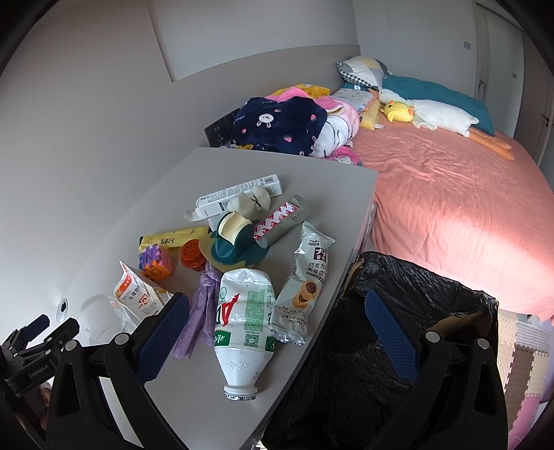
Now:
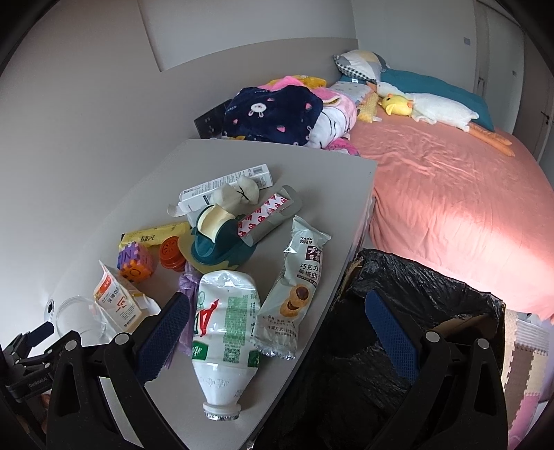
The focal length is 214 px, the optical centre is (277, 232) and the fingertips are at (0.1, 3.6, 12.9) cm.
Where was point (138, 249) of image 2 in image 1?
[160, 250]
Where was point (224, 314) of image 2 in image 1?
[244, 306]
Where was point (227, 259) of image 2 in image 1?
[244, 259]
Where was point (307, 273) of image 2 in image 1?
[315, 271]
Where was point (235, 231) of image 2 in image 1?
[251, 235]
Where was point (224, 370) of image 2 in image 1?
[245, 354]
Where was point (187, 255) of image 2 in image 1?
[208, 256]
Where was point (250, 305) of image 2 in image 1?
[267, 298]
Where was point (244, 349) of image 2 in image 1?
[262, 335]
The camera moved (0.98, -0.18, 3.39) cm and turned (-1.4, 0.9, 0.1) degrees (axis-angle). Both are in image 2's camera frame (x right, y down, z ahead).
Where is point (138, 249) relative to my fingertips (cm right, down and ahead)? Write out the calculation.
Match in image 1: (160, 250)
Lens distortion: too large to triangulate
Depth ≈ 23.7 cm
Right of the camera ≈ -18.3 cm
Down from the camera ≈ 2.2 cm
From the fingertips = (right, down, depth) - fingertips = (-18.3, 2.2, 23.7) - (0.1, 3.6, 12.9) = (-18.4, -1.4, 10.8) cm
Is that point where the fingertips would close? no
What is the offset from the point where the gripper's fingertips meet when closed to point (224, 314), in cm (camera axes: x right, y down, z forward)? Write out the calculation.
Match in image 1: (244, 306)
Lens distortion: too large to triangulate
Depth ≈ 17.0 cm
Right of the camera ≈ -4.6 cm
Down from the camera ≈ 7.0 cm
From the fingertips = (right, down, depth) - fingertips = (-4.6, 7.0, 17.0) - (0.1, 3.6, 12.9) = (-4.7, 3.4, 4.1) cm
Is that point where the fingertips would close? no
